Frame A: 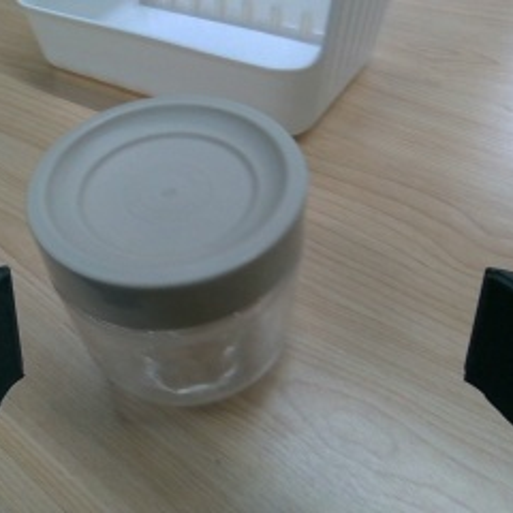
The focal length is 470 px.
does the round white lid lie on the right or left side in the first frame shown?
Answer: left
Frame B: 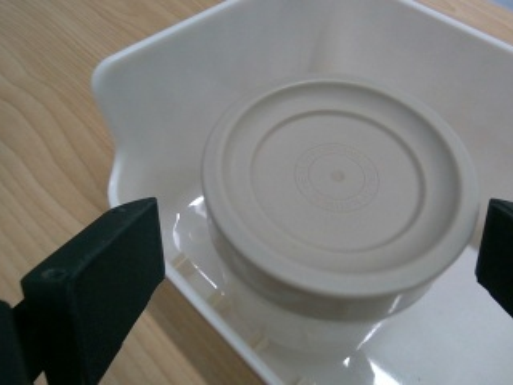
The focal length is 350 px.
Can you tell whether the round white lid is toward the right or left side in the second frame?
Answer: right
